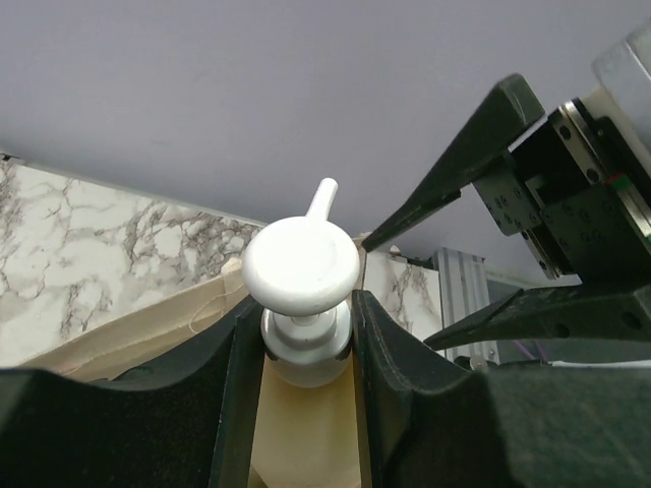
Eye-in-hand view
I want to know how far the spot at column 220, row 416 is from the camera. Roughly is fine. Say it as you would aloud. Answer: seventy-nine millimetres
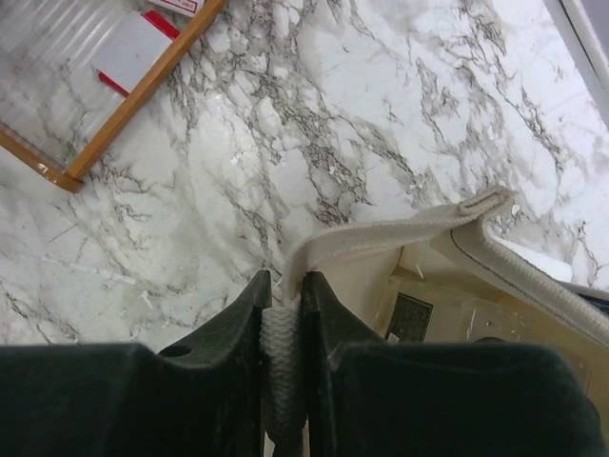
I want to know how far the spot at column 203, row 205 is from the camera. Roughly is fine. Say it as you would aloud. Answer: three hundred seventy-one millimetres
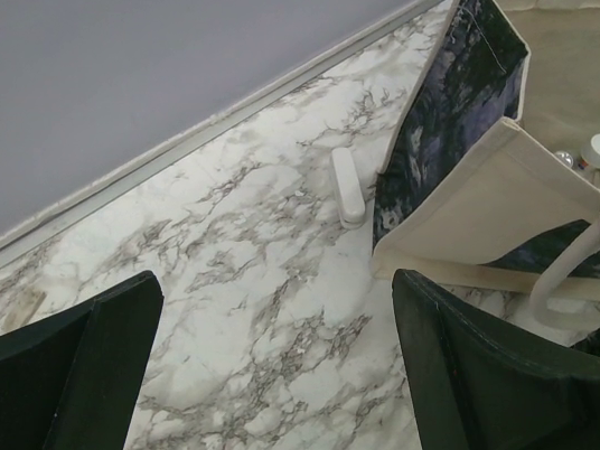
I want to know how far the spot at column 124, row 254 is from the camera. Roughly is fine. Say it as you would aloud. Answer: five hundred forty millimetres
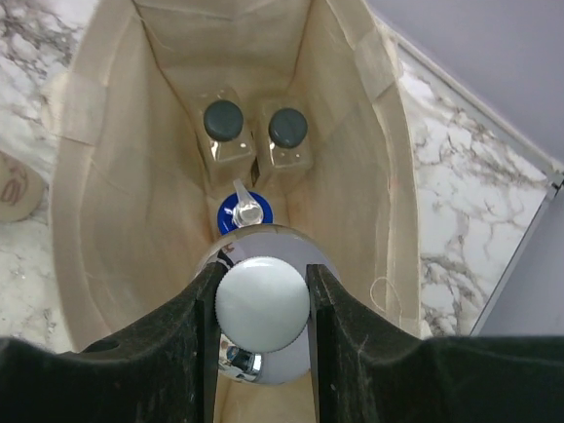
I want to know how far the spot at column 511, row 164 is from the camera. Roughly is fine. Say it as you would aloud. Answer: six hundred three millimetres
